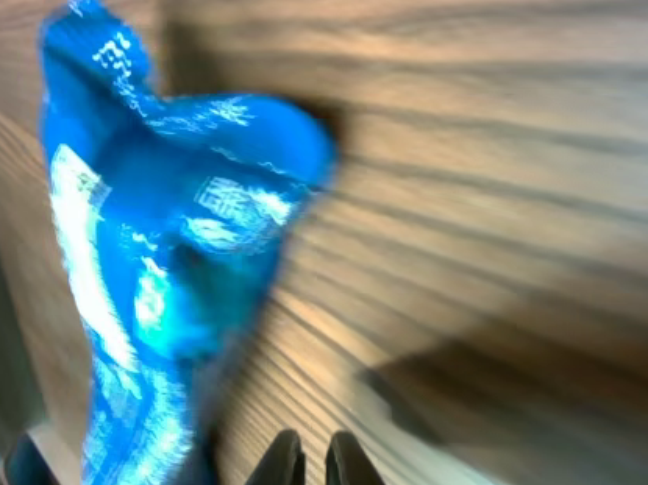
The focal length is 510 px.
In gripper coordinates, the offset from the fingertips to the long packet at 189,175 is 2 centimetres to the left, 5 centimetres up and 2 centimetres forward.
